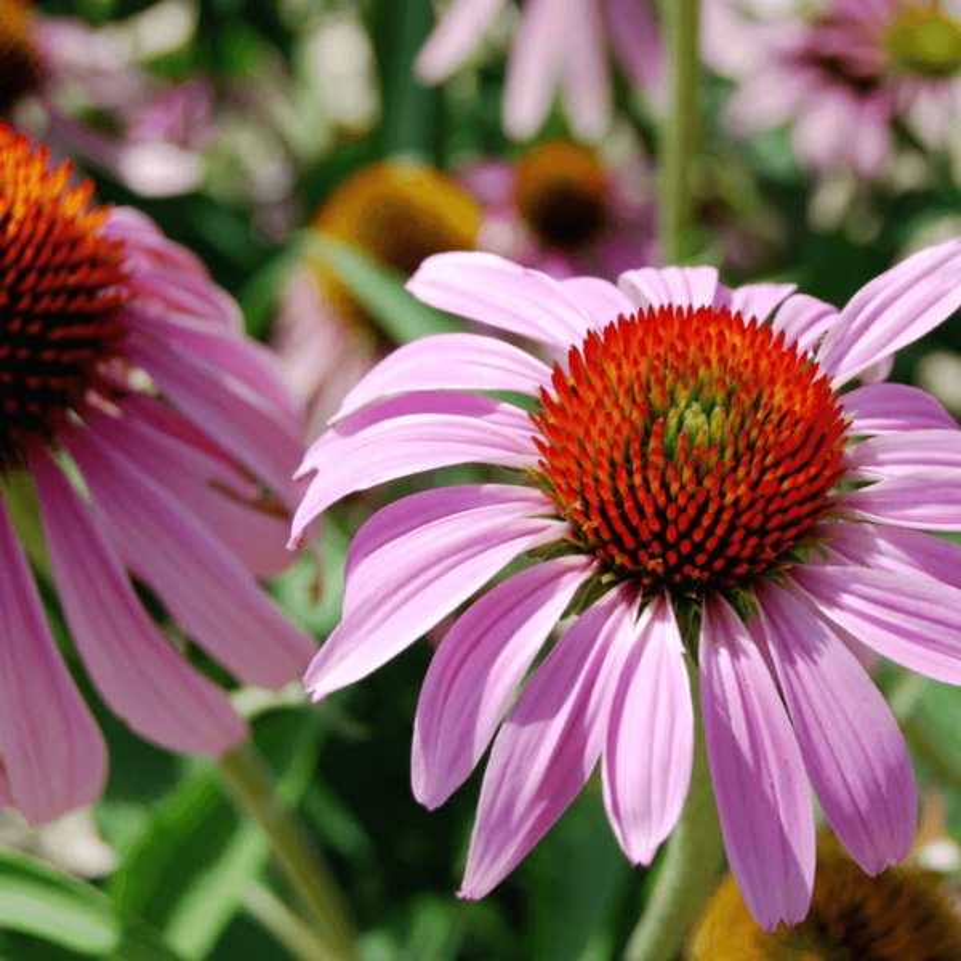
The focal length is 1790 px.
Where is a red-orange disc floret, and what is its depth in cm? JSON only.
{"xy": [691, 449], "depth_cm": 20.2}
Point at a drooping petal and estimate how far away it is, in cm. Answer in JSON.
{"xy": [755, 772], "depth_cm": 18.0}
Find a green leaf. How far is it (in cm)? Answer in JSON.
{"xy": [378, 290], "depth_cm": 27.9}
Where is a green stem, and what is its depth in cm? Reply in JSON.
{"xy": [290, 848], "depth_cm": 24.5}
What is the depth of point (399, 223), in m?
0.42
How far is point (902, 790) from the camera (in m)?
0.18
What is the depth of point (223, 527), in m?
0.24
